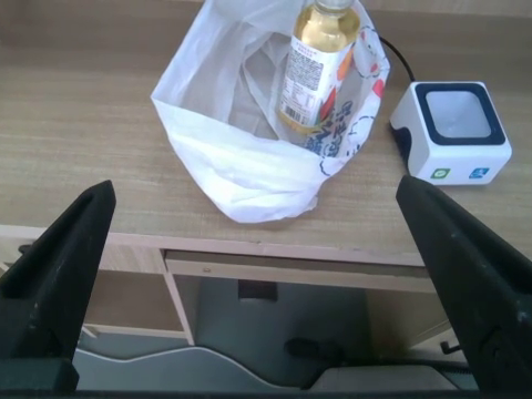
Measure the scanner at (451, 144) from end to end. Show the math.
Real size ≈ 12.3 cm
Edge pixels: (451, 82), (451, 184)
Size in pixels = 184 - 82 = 102 px
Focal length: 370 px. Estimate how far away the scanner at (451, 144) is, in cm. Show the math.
Distance from the camera = focal length * real size / size in pixels = 370 * 12.3 / 102 = 44.6 cm
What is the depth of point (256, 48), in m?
0.55
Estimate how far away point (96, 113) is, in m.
0.49
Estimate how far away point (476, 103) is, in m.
0.43
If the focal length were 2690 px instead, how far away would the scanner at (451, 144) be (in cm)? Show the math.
Distance from the camera = focal length * real size / size in pixels = 2690 * 12.3 / 102 = 324.4 cm
